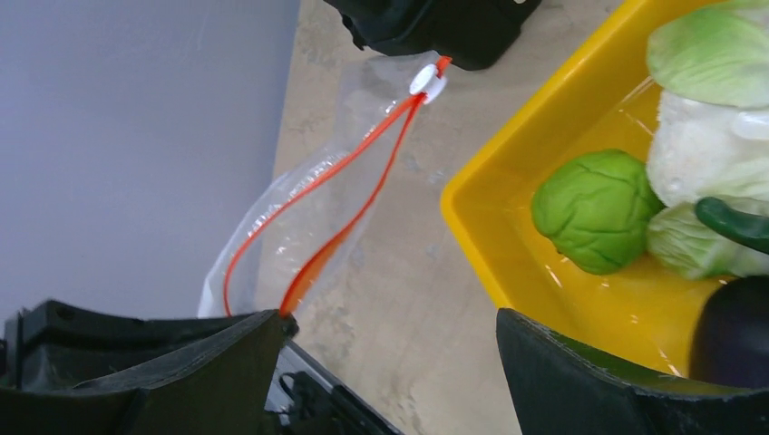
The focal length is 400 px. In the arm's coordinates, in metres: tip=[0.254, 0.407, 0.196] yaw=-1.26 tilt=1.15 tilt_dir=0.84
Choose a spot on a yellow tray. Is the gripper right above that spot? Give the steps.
Yellow tray: at (628, 312)
Where the gripper would land: (584, 304)
Offset right in the picture ≈ 0.027 m
Offset up in the picture ≈ -0.004 m
Picture right, in the arm's axes = (cos(yaw), sin(yaw)) = (cos(-1.26), sin(-1.26)) = (0.306, -0.952)
Picture up, in the arm's axes = (-sin(yaw), cos(yaw)) = (0.952, 0.306)
Move = offset right × picture right + offset up × picture up = 0.027 × (0.306, -0.952) + (-0.004) × (0.952, 0.306) = (0.004, -0.027) m
Target = tip + move = (0.254, 0.407) + (0.004, -0.027) = (0.258, 0.380) m
Length of the move = √(0.004² + (-0.027)²) = 0.027 m
Lined up (within 0.02 m)? 0.027 ≥ 0.02, so no
